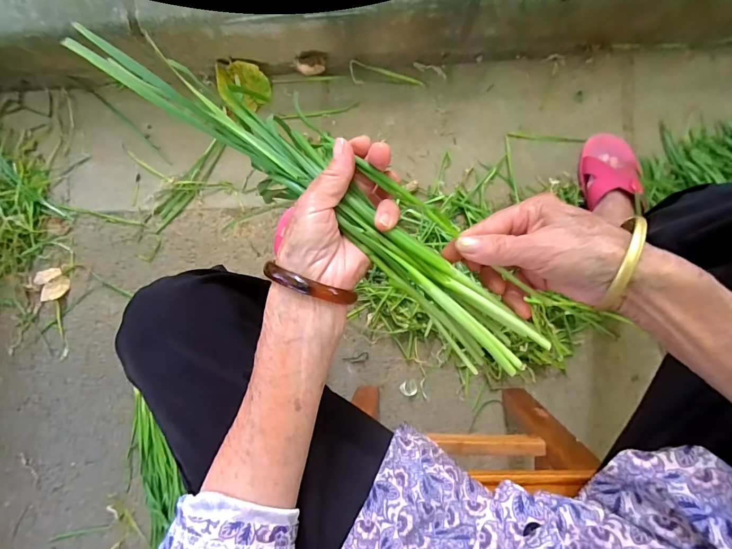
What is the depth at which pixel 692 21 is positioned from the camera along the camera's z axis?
2.111 ft

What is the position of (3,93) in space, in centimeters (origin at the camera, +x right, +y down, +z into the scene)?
(-69.4, -34.6, 77.3)

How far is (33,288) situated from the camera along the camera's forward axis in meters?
0.756

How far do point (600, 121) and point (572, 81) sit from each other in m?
0.083

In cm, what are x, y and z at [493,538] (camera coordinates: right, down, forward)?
(9.0, 18.5, 28.3)

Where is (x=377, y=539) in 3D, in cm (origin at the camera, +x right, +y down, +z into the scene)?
(0.8, 19.3, 29.4)

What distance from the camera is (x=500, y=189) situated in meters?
0.692

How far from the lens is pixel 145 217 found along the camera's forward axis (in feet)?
2.451

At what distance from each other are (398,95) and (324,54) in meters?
0.150

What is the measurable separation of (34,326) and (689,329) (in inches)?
37.99

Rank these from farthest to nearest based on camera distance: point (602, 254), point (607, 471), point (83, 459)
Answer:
point (83, 459)
point (607, 471)
point (602, 254)

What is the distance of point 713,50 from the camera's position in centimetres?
68.3

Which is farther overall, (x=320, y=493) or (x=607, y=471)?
(x=607, y=471)

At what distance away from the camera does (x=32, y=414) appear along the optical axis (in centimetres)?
76.7

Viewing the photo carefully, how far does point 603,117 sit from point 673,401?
0.544 m

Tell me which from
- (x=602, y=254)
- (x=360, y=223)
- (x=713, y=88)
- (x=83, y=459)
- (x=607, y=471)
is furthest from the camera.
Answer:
(x=83, y=459)

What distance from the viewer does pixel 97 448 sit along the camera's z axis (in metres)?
0.752

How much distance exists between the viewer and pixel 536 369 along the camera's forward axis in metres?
0.680

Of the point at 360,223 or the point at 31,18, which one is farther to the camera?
the point at 31,18

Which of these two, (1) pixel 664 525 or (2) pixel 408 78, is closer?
(1) pixel 664 525

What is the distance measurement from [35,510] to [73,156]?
2.209ft

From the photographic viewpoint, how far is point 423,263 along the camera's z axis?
27.2 centimetres

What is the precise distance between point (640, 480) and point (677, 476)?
22 mm
